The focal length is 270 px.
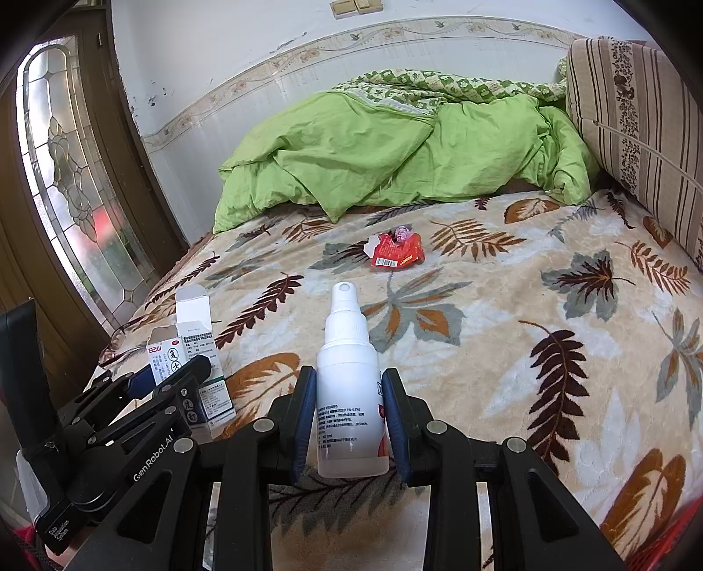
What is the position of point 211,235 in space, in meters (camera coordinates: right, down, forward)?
(-0.459, -0.227, 0.811)

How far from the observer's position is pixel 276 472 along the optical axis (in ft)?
0.209

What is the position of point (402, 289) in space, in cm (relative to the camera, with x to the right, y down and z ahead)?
(7.1, -1.7, 34.0)

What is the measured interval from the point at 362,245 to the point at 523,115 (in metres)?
0.532

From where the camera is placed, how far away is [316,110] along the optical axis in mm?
570

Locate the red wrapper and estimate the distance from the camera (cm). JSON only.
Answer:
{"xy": [396, 251], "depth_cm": 41.2}

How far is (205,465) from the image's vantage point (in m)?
0.061

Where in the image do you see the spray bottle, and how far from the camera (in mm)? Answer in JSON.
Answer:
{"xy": [347, 387], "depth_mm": 108}

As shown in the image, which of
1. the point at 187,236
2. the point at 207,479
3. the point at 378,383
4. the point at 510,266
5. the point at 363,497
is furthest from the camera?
the point at 187,236

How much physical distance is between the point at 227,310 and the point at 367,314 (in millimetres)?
232

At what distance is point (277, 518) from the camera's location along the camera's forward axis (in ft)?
0.489

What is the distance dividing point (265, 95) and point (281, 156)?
18.23 inches

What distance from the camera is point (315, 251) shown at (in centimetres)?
48.6

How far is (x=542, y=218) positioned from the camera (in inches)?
14.90

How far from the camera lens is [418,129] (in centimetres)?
51.8

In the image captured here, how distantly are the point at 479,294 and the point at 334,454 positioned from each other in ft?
0.853

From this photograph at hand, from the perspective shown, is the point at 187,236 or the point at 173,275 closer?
the point at 173,275

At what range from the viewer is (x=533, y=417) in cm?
15.6
